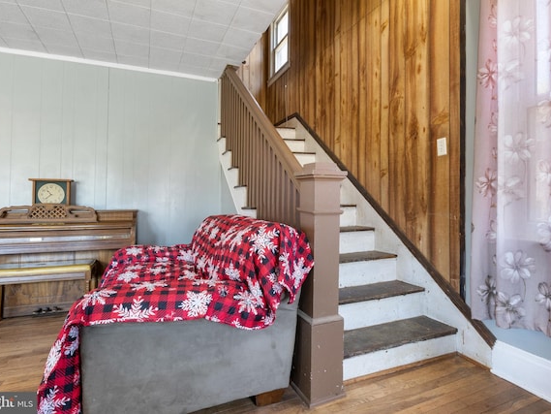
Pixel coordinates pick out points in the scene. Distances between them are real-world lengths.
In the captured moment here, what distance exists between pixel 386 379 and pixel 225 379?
2.91 ft

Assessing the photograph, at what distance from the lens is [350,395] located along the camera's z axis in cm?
151

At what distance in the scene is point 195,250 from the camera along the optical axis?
231 cm

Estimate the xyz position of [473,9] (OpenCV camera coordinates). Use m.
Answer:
(1.15, -1.15, 1.79)

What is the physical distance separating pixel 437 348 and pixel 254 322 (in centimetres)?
124

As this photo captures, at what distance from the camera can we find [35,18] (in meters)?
2.52

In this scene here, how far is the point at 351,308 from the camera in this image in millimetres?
1863

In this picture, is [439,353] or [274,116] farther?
[274,116]

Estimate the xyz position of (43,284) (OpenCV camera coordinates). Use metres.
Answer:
(-2.13, 0.71, 2.88)

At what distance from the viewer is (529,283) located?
4.79 ft

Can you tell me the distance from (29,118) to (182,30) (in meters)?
1.78

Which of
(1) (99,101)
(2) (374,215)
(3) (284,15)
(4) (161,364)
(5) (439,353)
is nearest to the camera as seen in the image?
(4) (161,364)

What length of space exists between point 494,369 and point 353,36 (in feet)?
8.99

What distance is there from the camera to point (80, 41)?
287 cm

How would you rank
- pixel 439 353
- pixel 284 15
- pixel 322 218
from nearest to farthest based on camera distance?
pixel 322 218
pixel 439 353
pixel 284 15

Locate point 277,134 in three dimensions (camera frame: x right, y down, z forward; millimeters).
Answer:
(14, -471, 2010)

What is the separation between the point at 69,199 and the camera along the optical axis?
3067mm

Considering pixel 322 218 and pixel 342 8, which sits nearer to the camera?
pixel 322 218

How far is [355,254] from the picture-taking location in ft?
7.67

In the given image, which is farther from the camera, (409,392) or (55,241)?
(55,241)

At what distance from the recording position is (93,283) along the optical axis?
2.79m

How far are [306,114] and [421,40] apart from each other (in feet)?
5.33

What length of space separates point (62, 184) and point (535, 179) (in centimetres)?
371
